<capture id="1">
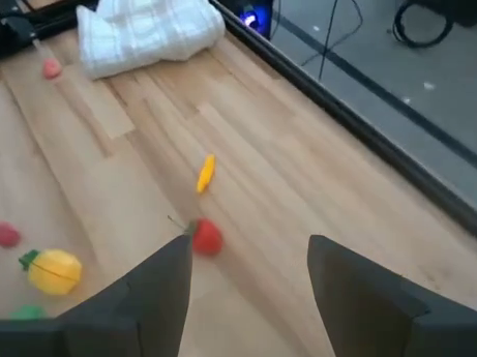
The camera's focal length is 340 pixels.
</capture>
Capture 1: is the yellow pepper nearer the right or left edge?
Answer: left
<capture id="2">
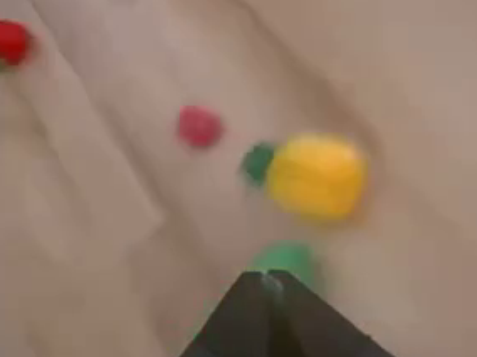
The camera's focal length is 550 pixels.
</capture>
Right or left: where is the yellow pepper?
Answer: right
